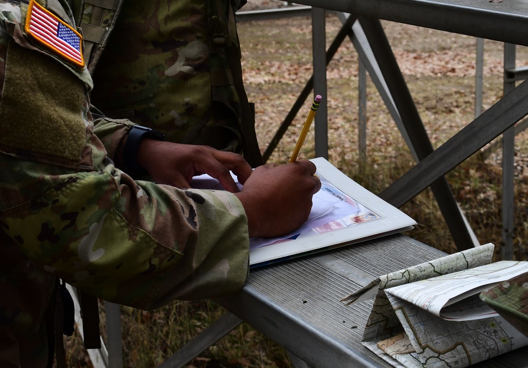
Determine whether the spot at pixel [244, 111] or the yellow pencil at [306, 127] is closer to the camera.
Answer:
the yellow pencil at [306, 127]
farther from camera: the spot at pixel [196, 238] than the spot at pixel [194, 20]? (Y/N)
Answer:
N
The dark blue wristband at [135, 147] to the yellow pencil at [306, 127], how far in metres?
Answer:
0.25 m
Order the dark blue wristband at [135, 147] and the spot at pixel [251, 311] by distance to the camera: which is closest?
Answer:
the spot at pixel [251, 311]
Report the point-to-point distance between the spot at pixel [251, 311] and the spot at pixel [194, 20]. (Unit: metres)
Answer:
0.54 m
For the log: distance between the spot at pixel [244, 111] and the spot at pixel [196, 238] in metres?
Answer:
0.45 m
